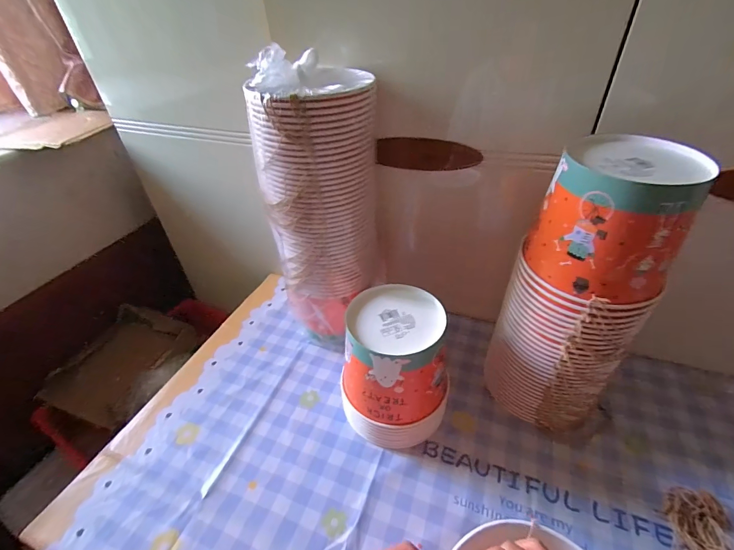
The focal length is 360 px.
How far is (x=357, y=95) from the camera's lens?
17.34 inches

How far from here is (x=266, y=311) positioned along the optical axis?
77.2 centimetres

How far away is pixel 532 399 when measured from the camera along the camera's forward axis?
20.42 inches

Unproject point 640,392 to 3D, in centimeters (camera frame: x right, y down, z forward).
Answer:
(43.8, 18.9, 57.4)

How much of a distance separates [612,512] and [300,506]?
1.314ft

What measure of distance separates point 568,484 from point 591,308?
26.1 centimetres

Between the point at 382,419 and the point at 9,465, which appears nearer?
the point at 382,419

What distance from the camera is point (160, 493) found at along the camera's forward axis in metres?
0.492

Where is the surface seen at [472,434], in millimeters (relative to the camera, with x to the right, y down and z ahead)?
(157, 238, 534)

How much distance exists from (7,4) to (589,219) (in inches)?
58.91

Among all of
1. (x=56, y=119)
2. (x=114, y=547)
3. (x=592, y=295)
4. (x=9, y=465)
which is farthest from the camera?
(x=56, y=119)

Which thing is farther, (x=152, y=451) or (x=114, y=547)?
(x=152, y=451)

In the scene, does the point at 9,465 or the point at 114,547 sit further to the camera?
the point at 9,465

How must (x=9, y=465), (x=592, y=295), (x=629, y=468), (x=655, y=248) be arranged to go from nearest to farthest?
(x=655, y=248) → (x=592, y=295) → (x=629, y=468) → (x=9, y=465)

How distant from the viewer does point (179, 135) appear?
0.988 meters

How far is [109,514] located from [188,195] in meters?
0.815

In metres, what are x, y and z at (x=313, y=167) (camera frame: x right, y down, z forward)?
(-0.067, -0.134, 0.448)

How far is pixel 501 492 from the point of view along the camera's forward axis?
0.476 meters

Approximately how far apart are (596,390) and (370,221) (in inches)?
15.85

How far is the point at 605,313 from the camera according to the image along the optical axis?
387 millimetres

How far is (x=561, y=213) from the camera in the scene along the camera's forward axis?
38.4 centimetres

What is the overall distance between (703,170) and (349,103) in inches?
14.49

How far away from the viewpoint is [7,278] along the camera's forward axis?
0.838 meters
